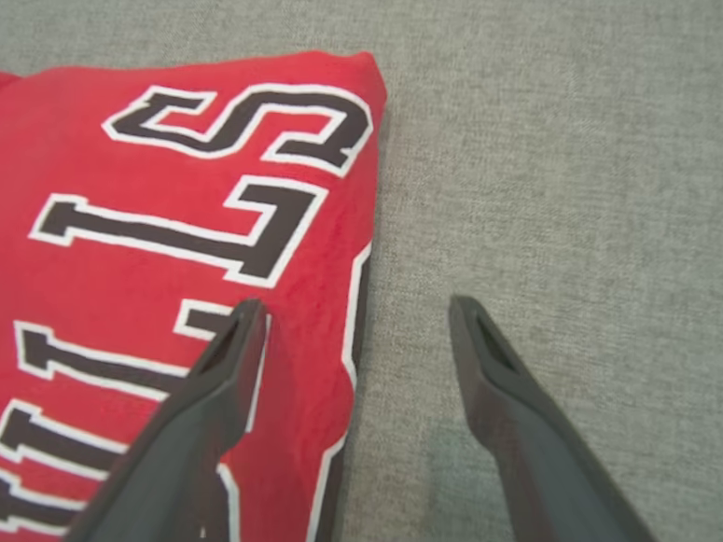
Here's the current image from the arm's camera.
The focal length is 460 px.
I want to know how far the point at (575,265) is from the camera. No need to be exact. Spell it out.

Twelve centimetres

I need to know which is nearer the camera, the point at (276,73) or the point at (706,469).

The point at (706,469)

Let me know whether the point at (62,151) is farther from the camera than 8.7 centimetres. Return a boolean.

True

Guess how far the point at (69,90) is from the lens. No need to be exact. Spell it out.

Sixteen centimetres

Which one's further back, the point at (542,346) or the point at (226,59)?

The point at (226,59)

What's the distance between the point at (575,265) and the point at (706,469)? No need to be exact. Spell it out.

Six centimetres

